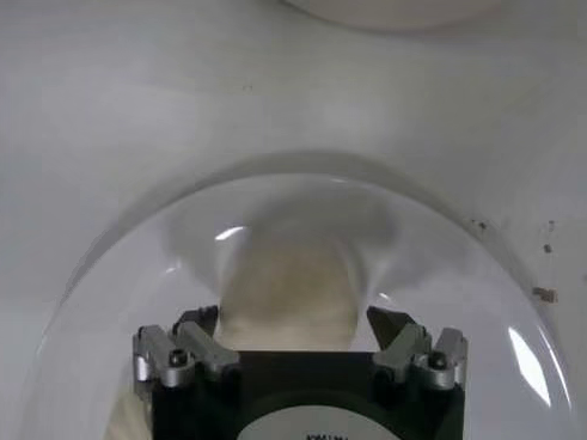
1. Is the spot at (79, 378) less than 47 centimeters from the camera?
Yep.
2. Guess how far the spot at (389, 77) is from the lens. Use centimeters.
27.4 centimeters.
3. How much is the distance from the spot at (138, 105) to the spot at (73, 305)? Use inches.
5.4 inches.
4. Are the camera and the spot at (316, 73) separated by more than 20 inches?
Nope.
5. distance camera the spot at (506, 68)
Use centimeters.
27.7 centimeters.
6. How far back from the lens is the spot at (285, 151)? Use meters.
0.265 meters.
